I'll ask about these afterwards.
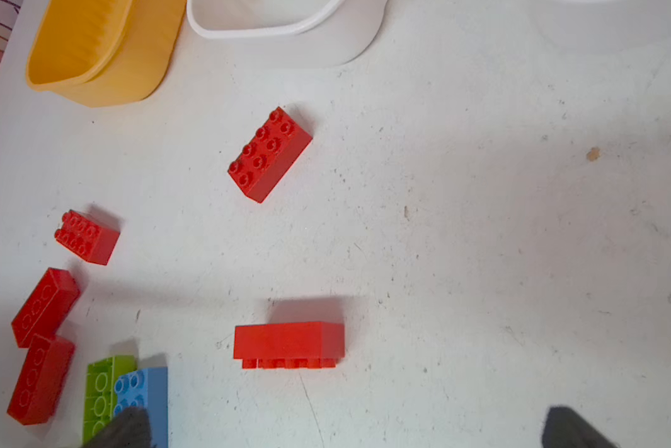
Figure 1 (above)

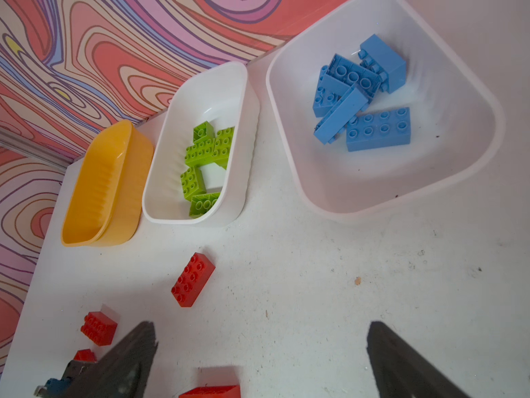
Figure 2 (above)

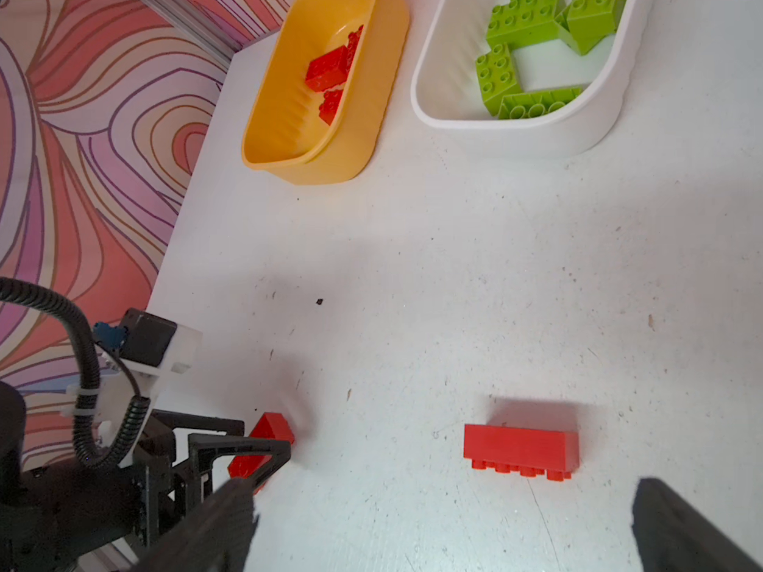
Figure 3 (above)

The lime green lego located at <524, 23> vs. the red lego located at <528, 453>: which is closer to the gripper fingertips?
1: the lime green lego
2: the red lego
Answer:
2
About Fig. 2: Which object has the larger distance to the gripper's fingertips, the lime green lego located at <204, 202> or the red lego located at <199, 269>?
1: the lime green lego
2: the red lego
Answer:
1
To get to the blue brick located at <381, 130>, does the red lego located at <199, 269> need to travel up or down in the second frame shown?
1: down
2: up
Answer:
2
